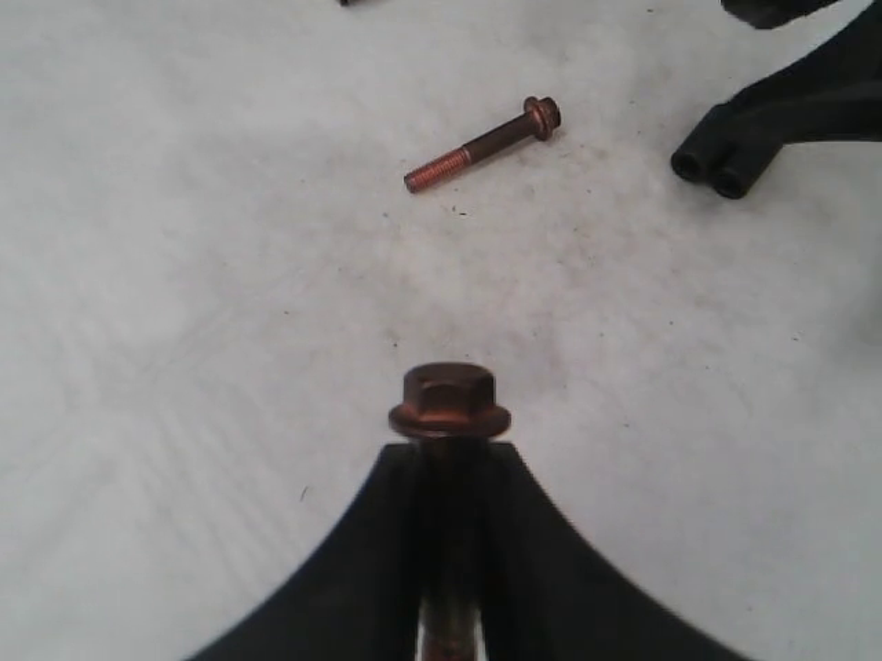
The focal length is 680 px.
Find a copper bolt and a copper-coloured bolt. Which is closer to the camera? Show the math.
Copper bolt: pixel (540, 117), depth ≈ 28.7 cm
Copper-coloured bolt: pixel (448, 395), depth ≈ 10.5 cm
Compare the depths: 10.5 < 28.7
Answer: copper-coloured bolt
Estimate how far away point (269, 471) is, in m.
0.250
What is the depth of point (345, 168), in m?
0.285
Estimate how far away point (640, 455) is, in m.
0.264
